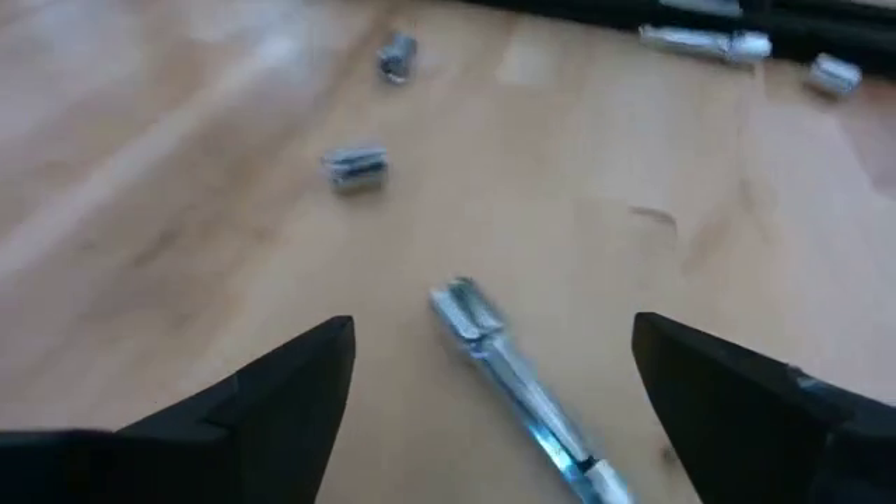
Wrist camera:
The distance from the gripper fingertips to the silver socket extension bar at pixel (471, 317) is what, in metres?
0.016 metres
